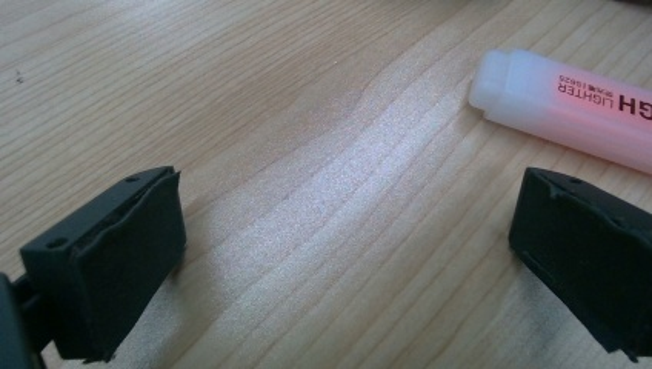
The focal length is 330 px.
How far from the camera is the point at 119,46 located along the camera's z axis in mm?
123

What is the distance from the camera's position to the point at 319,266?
0.305 ft

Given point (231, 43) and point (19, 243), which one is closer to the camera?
point (19, 243)

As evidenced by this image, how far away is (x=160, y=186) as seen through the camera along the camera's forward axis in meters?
0.073

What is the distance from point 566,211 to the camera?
0.227 feet

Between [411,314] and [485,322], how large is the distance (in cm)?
2.0

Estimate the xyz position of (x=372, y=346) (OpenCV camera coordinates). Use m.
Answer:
(0.012, 0.042, 0.085)

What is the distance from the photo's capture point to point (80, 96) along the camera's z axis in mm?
114

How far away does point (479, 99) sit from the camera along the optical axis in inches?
4.20

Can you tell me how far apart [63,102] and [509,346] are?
0.513 feet

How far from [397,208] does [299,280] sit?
3.6 centimetres

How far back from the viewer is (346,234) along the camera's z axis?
0.097 meters

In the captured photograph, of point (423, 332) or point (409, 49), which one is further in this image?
point (409, 49)

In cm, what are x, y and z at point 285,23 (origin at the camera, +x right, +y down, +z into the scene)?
(-1.6, -6.2, 12.8)

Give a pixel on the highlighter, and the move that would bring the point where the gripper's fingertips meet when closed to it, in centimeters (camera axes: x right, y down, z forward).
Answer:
(568, 108), offset (6.2, -2.5, -1.3)

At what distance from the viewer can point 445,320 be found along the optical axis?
8.8 cm

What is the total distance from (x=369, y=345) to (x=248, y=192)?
54 millimetres

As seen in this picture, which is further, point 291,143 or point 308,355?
point 291,143
